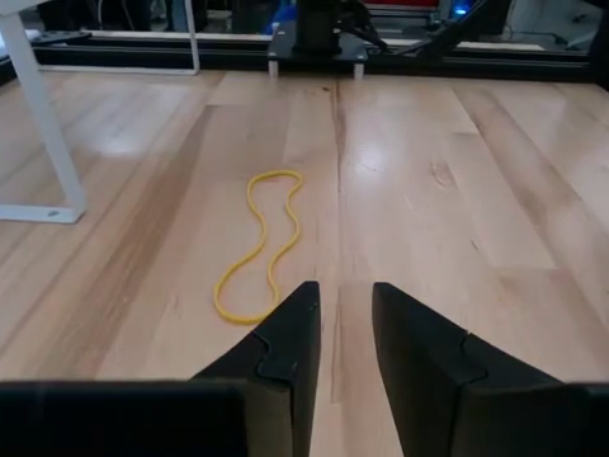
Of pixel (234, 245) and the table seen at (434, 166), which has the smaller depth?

pixel (234, 245)

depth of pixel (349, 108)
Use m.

0.437 m

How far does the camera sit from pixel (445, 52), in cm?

50.8 cm

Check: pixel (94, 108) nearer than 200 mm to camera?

no

